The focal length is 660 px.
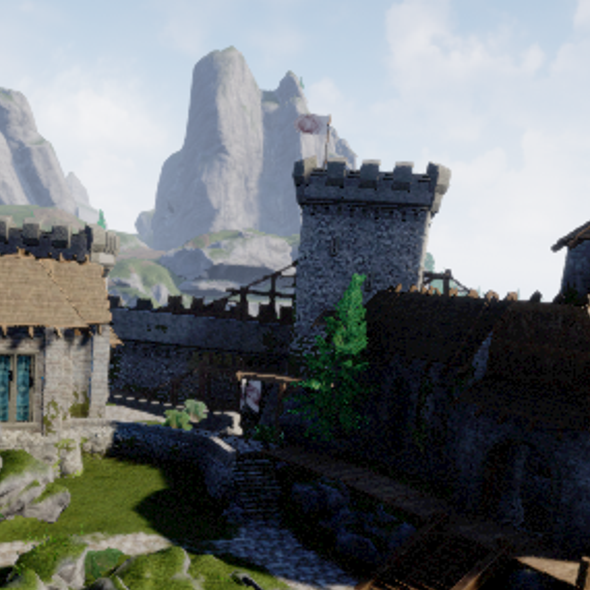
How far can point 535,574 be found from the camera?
2288 centimetres

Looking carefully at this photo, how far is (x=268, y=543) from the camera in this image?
88.2 ft

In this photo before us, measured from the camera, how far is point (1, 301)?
102 ft

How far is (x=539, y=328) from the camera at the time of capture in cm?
2648

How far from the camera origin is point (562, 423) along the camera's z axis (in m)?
24.4

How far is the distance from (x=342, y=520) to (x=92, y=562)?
36.0 feet

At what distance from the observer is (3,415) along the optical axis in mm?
31148

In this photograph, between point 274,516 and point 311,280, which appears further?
point 311,280

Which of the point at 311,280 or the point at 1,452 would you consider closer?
the point at 1,452

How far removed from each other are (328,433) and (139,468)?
10.4m

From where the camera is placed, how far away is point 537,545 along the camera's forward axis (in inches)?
968

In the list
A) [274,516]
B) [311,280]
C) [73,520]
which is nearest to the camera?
[73,520]

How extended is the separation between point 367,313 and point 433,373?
261 inches

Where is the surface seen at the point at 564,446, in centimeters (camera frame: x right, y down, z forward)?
(995, 585, 2500)

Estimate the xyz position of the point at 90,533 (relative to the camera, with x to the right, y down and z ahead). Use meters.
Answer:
(-8.41, 9.78, 25.19)

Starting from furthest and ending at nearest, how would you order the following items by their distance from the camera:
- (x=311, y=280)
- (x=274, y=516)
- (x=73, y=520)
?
(x=311, y=280) > (x=274, y=516) > (x=73, y=520)

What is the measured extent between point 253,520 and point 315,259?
29.0 meters

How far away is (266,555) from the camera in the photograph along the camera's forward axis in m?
25.6

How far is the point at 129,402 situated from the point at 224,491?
17.0 meters

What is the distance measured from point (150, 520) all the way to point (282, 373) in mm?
28333

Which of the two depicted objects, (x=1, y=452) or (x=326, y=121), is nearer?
(x=1, y=452)

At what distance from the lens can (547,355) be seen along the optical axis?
25953 millimetres

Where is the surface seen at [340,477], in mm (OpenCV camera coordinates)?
(2119, 8955, 31162)
